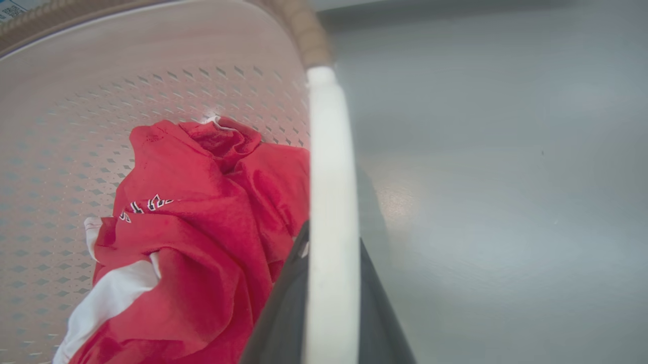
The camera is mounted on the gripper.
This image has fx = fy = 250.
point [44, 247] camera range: 7 inches
